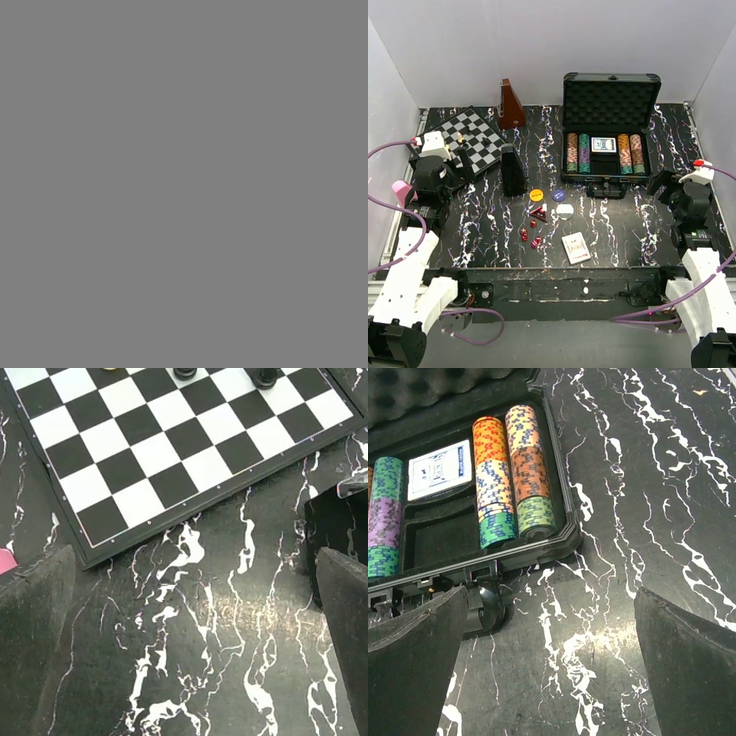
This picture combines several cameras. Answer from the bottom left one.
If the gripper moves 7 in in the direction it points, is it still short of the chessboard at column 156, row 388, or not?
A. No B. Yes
B. Yes
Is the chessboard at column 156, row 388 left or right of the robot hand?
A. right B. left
B. left
